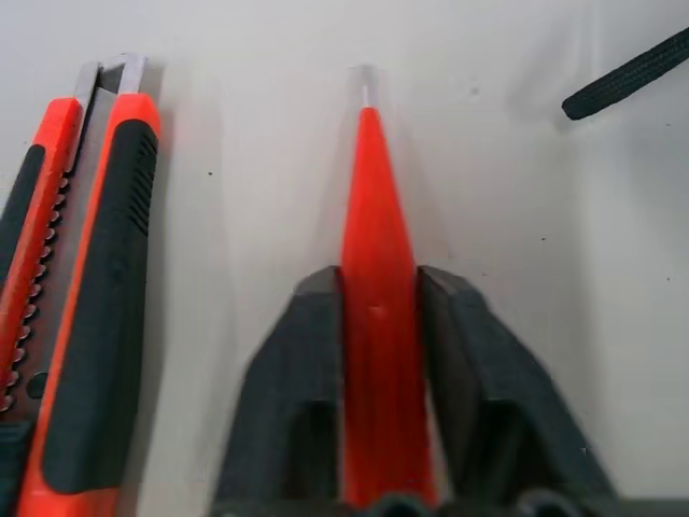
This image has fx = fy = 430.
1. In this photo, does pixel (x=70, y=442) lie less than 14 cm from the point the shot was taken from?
yes
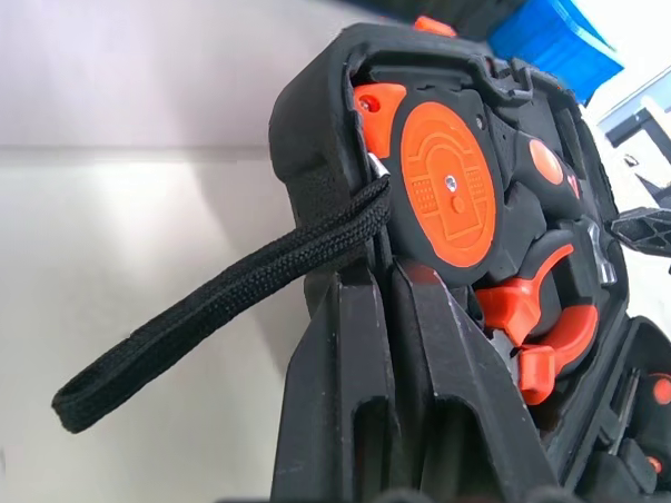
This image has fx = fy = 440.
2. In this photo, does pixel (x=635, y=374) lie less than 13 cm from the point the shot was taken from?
no
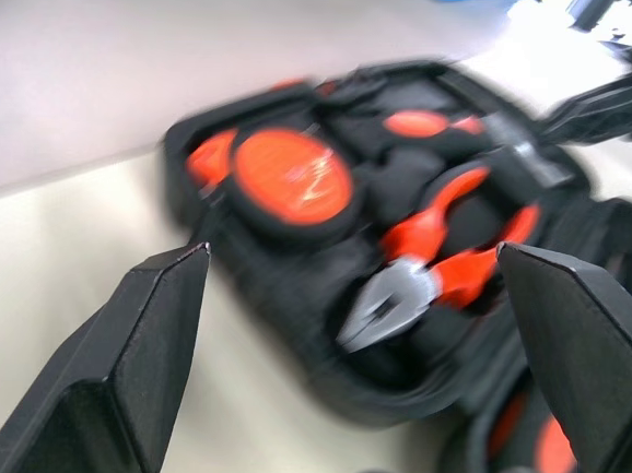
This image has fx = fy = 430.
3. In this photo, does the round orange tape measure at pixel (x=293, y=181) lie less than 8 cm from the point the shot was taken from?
no
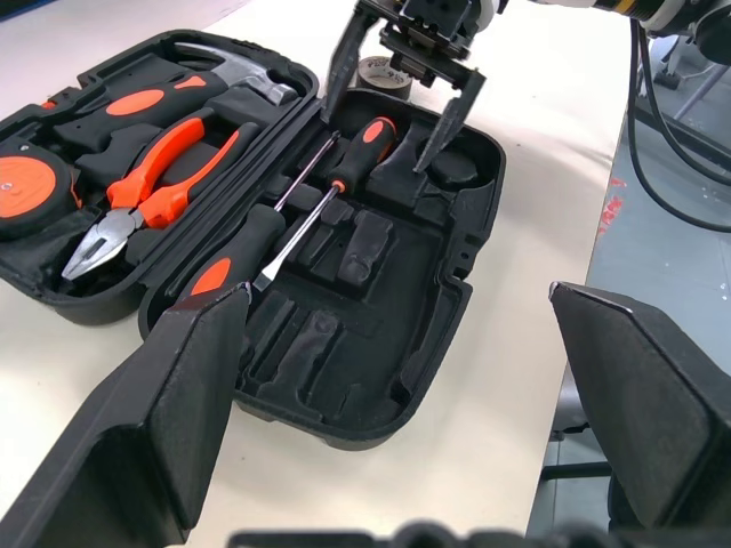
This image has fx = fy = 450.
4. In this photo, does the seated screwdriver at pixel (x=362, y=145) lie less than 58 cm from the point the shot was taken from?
yes
